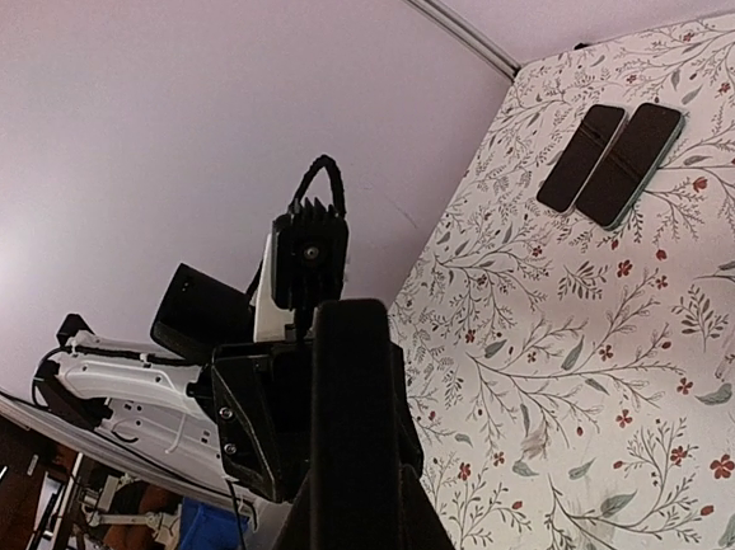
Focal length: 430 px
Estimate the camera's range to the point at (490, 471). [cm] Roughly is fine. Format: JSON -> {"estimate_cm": 37}
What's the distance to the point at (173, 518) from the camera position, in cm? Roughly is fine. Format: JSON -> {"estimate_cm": 115}
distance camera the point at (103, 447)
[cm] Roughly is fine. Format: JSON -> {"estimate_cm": 67}
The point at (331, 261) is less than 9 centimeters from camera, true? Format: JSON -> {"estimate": false}
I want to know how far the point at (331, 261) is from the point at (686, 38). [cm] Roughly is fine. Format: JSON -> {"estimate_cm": 48}
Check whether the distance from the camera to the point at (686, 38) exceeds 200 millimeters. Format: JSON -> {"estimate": true}
